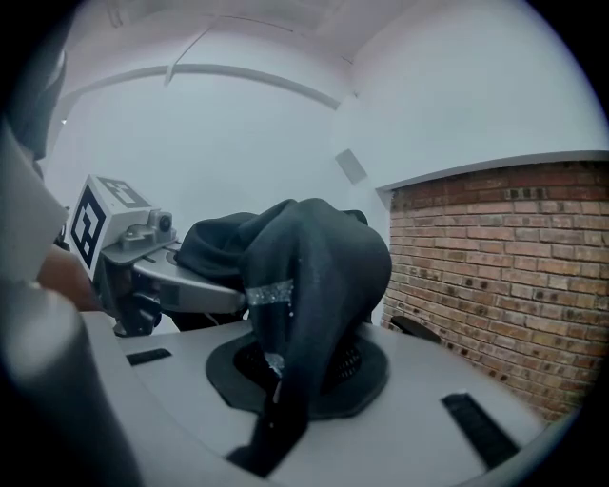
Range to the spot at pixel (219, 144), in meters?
0.606 meters
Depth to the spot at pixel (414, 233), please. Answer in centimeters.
75.4 centimeters
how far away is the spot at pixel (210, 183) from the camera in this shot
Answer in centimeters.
60.7 centimeters
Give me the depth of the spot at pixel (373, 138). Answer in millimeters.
757 millimeters
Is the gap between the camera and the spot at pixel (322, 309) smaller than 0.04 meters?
No
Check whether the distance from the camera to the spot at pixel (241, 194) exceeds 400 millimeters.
Yes
